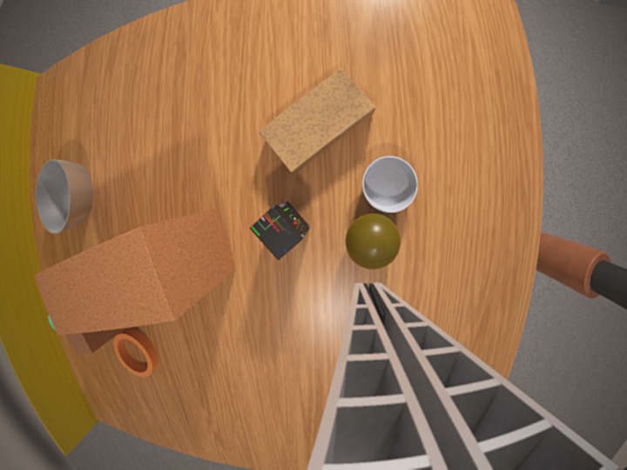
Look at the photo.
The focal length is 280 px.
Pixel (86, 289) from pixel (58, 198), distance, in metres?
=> 0.33
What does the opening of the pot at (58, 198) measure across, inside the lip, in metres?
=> 0.13
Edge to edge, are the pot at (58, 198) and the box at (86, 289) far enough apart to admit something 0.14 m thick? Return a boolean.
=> false
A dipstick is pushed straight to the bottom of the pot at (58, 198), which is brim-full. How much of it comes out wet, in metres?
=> 0.06
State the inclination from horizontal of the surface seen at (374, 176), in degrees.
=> 0
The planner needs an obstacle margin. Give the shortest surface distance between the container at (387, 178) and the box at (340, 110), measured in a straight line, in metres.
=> 0.05
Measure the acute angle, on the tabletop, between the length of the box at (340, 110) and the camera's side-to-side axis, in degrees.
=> 38
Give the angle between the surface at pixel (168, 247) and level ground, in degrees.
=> 90
